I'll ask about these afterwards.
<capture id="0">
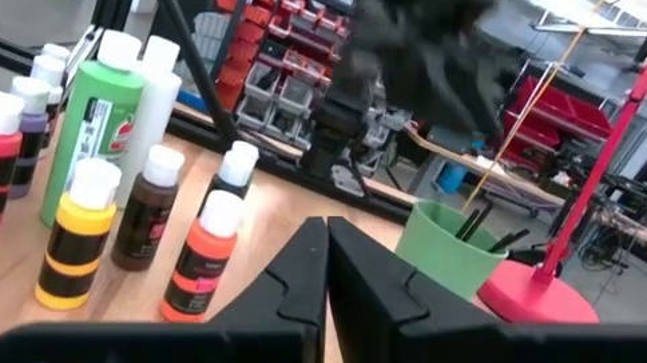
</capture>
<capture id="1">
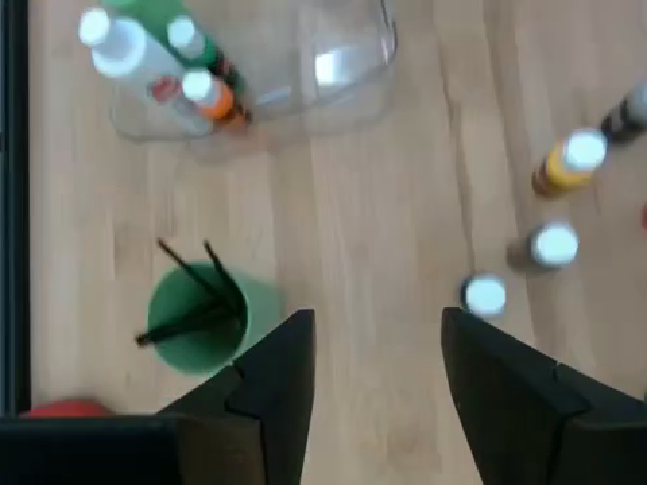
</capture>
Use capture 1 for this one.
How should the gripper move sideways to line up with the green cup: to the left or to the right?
left
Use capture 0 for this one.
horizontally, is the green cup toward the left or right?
right
